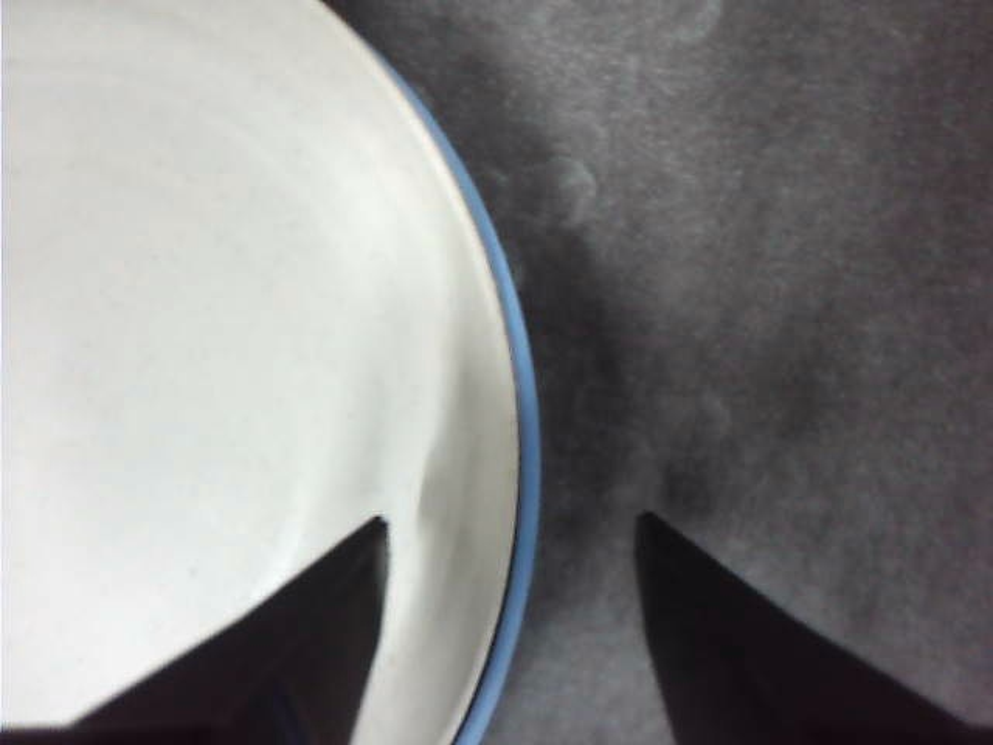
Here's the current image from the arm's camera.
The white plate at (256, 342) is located 6.8cm from the end effector's fingertips.
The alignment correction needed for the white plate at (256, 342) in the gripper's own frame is 5.3cm to the left and 2.5cm up.
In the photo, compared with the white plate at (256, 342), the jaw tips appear lower.
